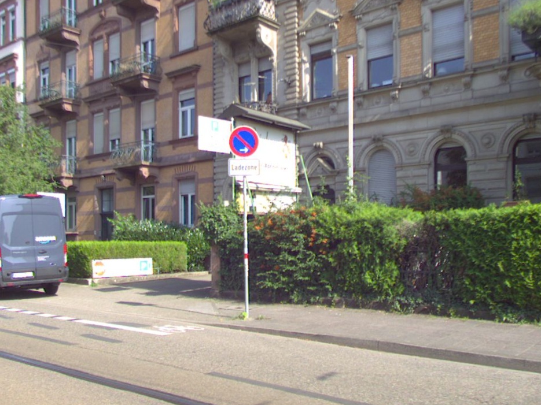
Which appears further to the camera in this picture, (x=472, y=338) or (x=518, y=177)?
(x=518, y=177)

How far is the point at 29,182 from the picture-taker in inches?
1013

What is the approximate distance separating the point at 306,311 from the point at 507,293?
382cm

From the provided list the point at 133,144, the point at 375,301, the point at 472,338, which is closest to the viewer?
the point at 472,338

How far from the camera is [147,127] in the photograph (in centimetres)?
2582

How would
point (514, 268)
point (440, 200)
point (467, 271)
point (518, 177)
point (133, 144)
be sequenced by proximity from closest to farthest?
point (514, 268) < point (467, 271) < point (518, 177) < point (440, 200) < point (133, 144)

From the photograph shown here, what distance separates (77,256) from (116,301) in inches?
170

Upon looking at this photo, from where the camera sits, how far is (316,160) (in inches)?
768

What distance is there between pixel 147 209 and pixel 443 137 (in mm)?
13633

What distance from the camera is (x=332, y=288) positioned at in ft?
39.4

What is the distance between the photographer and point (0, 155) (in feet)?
91.3

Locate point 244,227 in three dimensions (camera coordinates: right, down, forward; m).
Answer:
(-0.62, 0.56, 13.46)

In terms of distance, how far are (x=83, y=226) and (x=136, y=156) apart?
5079mm

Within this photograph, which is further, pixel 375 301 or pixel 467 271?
pixel 375 301

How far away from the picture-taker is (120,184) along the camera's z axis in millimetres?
26561

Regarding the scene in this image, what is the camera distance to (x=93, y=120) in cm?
2842

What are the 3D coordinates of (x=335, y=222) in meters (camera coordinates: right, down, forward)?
(1.33, 0.40, 11.98)

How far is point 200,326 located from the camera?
34.7 ft

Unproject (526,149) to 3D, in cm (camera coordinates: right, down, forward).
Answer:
(794, -157, 1850)

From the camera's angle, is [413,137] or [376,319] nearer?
[376,319]

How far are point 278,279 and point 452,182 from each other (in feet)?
26.1

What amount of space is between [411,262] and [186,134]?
674 inches

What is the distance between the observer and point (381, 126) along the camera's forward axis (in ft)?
60.0
